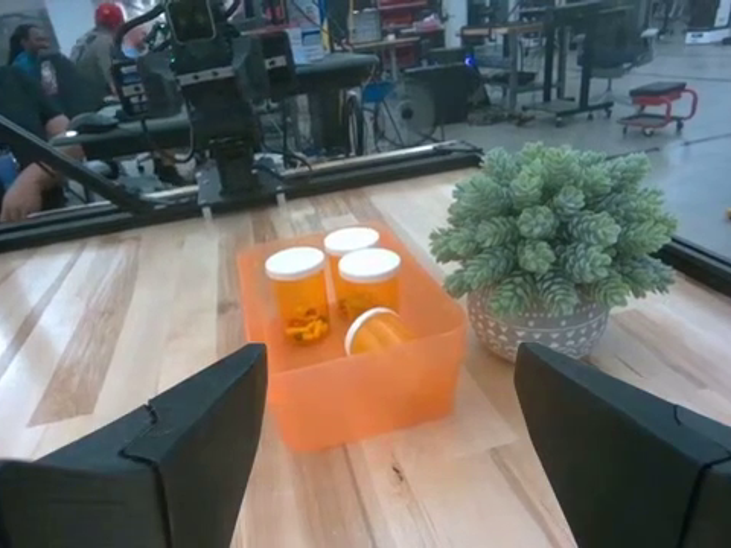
far object the spot at pixel 577,105 vs the spot at pixel 268,70: the spot at pixel 577,105
closest to lens, the spot at pixel 580,105 or the spot at pixel 542,212: the spot at pixel 542,212
distance from camera to the spot at pixel 410,250: 54.4 cm
3D distance between the spot at pixel 542,63 and the spot at pixel 542,212: 392.5 cm
more distant: the spot at pixel 542,63 or the spot at pixel 421,487: the spot at pixel 542,63
Euclidean the spot at pixel 410,250–the spot at pixel 268,70: 24.3 cm
